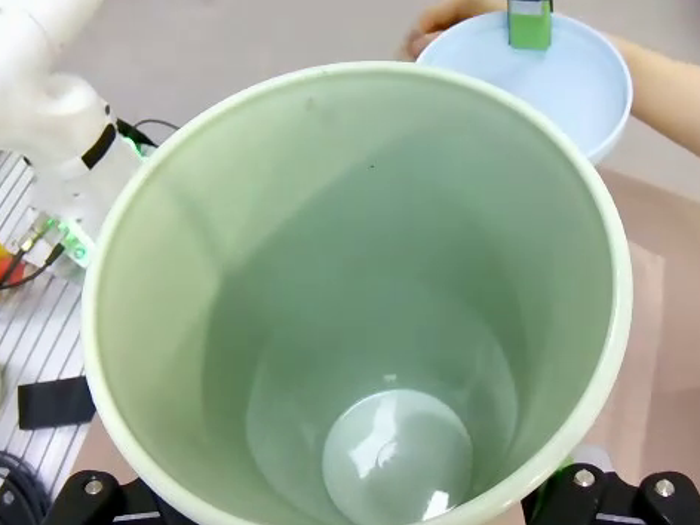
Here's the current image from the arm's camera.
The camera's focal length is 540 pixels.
**The point at 674,49 closer than 120 cm to the lens? Answer in JSON.**
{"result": false}

**The point at 39,264 is how far from the camera, in cm? Answer in JSON.**
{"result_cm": 64.5}

**Estimate the real-world distance between the point at 24,359 and the point at 674,49. Use cm. Answer in JSON.**
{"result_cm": 247.9}

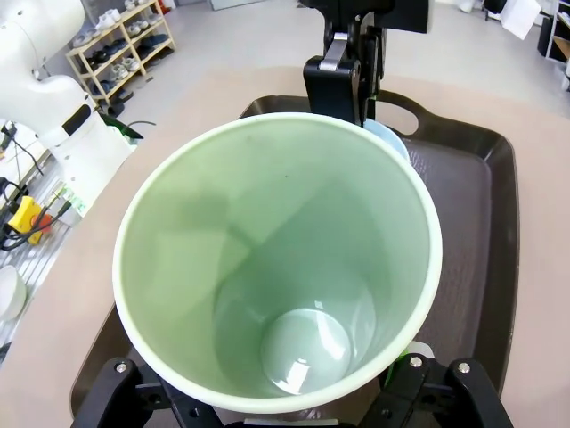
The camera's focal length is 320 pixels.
**The point at 126,341 closer than 40 cm to the lens? Answer in JSON.**
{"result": true}

**The point at 188,20 is how far from the camera, in cm? Answer in JSON.**
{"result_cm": 332.5}

**Estimate the real-world distance between the point at 278,43 and the point at 465,41. Use cm. Answer in JSON.**
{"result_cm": 153.4}

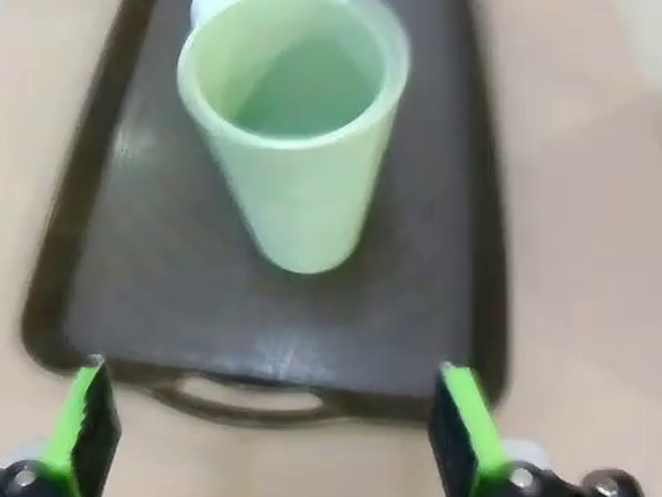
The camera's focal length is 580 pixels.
**The point at 18,404 closer than 44 cm to the lens? Answer in JSON.**
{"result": true}

**The point at 581,133 is how far from the camera, in cm? Answer in JSON.**
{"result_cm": 39.3}

**Estimate the real-world distance between the point at 581,133 and the point at 170,438. Use cm. Answer in JSON.**
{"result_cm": 34.3}

